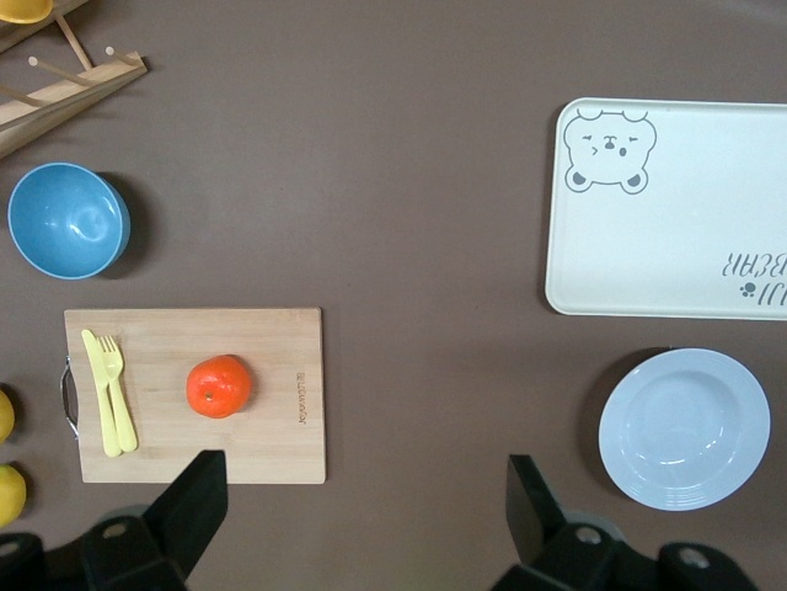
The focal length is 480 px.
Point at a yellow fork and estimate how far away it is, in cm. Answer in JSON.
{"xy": [113, 360], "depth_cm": 61.2}
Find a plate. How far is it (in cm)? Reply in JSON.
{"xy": [684, 431], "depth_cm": 63.7}
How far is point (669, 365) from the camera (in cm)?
60.4
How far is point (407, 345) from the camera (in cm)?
62.7
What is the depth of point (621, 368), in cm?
63.2
